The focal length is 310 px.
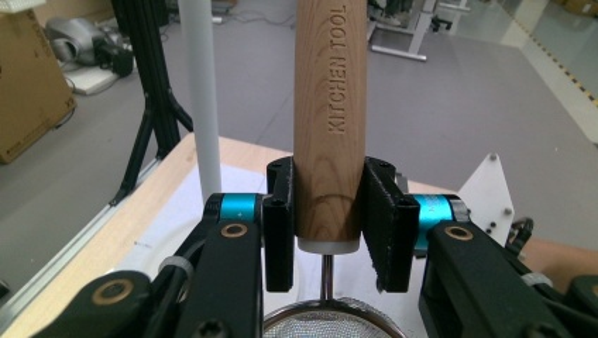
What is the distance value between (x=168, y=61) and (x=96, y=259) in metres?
2.239

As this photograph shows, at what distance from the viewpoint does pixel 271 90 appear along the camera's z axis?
6.990 ft

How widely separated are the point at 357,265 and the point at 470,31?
4370mm

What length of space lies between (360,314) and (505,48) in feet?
14.366

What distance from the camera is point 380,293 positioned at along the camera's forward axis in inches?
15.83

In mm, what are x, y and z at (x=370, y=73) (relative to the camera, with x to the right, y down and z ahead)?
(590, -795, 2545)

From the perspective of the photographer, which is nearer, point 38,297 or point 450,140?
point 38,297

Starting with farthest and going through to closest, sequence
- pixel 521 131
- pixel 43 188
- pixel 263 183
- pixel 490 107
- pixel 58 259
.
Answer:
pixel 490 107, pixel 521 131, pixel 43 188, pixel 58 259, pixel 263 183

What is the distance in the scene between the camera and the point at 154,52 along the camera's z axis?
116.0 cm

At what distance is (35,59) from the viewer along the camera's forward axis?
144.0 cm

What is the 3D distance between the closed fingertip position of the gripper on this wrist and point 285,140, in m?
1.615

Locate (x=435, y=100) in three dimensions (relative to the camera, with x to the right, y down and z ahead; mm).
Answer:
(1024, -518, 2301)

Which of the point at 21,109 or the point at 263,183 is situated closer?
the point at 263,183

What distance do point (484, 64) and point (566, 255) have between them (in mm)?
3265

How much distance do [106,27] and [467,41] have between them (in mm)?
3752

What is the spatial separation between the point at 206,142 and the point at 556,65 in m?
4.251

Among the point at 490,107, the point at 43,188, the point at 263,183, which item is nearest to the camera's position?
the point at 263,183

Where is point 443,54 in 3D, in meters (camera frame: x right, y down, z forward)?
(1.480, -1.183, 3.125)

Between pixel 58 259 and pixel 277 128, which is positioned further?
pixel 277 128

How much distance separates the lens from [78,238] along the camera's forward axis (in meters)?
1.110

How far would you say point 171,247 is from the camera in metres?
0.419

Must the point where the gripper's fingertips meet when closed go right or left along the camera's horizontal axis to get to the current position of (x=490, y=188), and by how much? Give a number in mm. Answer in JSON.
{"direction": "right", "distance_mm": 167}

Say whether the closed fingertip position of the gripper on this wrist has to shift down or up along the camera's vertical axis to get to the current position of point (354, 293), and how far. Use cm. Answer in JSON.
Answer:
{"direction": "down", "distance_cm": 16.0}

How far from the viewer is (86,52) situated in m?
1.925

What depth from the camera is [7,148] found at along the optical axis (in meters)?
1.345

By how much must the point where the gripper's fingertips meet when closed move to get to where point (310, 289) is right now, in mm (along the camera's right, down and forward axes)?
(6, 153, 295)

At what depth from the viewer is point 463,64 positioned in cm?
295.2
